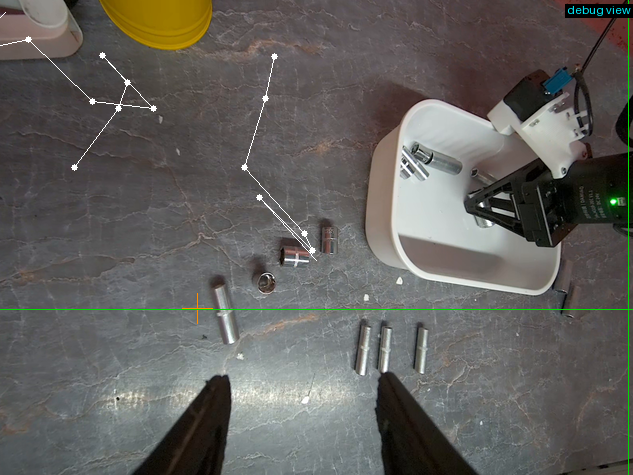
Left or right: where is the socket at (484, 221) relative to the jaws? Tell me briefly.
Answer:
Easy: right.
